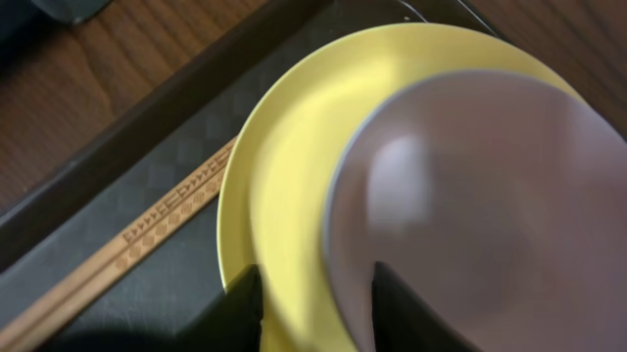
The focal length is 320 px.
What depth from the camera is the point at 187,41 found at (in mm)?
163

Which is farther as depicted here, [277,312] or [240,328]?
[277,312]

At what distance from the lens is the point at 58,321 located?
0.429ft

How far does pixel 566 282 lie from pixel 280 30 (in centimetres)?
17.8

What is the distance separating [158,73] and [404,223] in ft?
0.460

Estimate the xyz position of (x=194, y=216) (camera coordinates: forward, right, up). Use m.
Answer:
(0.147, -0.054, -0.020)

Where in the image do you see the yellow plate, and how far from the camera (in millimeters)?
[293,176], 147 millimeters

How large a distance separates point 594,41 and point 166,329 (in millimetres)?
274

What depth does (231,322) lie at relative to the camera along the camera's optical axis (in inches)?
2.64

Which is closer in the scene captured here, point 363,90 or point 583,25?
point 363,90

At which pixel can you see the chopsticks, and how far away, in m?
(147, 243), 0.138 m

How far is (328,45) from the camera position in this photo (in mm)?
144

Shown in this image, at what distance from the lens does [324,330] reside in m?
0.140

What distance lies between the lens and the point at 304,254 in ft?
0.473

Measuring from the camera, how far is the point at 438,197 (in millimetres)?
144

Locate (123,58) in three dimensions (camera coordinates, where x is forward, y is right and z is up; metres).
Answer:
(0.160, -0.094, 0.059)

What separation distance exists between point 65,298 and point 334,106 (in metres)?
0.145

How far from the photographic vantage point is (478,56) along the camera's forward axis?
0.151 m

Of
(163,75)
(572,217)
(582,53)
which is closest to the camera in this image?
(572,217)
